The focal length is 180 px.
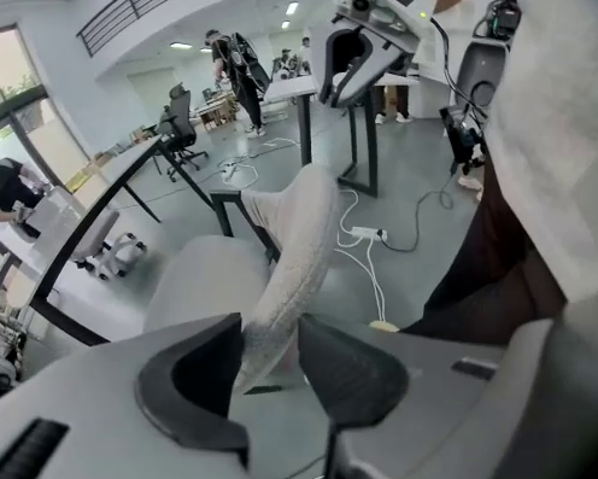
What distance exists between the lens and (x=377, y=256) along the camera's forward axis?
1001 millimetres

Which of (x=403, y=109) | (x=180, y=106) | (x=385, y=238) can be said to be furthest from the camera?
(x=403, y=109)

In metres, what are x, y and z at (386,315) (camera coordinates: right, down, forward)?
(0.420, 0.361, 0.821)

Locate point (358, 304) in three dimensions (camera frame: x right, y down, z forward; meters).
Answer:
(0.296, 0.319, 0.874)

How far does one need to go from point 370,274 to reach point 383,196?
61.9 cm

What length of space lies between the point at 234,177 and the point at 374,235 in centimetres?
143.6

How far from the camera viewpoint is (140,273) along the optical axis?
1147 mm

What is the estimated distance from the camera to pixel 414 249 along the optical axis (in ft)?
3.244

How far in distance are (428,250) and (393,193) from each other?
0.490m

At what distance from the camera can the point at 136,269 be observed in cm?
117.3

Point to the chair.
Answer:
(299, 235)

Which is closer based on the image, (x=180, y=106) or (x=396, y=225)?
(x=396, y=225)

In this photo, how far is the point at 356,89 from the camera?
14.9 centimetres

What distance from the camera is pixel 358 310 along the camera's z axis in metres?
0.855

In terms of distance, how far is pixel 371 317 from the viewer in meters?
0.824

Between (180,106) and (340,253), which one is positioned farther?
(180,106)

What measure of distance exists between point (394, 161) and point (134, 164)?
1.918 meters

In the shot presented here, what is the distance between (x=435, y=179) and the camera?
1.289 meters
